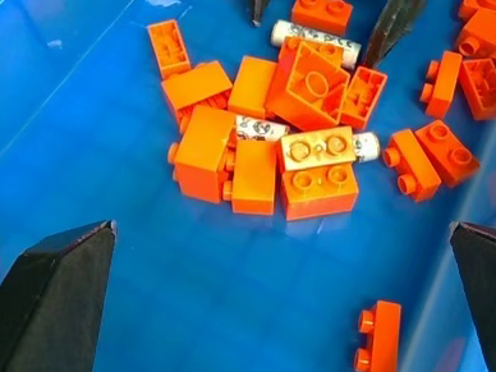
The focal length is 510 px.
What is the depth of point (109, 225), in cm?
10.2
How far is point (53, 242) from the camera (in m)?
0.08
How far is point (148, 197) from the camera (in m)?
0.23
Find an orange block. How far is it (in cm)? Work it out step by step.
Location: (453, 160)
Edge pixels: (422, 127), (467, 178)
Apparent size = sqrt((467 - 422)^2 + (178 - 127)^2) = 68 px
Physical size ≈ 3.1 cm
Distance = focal length * physical size / apparent size = 510 * 3.1 / 68 = 23.2 cm
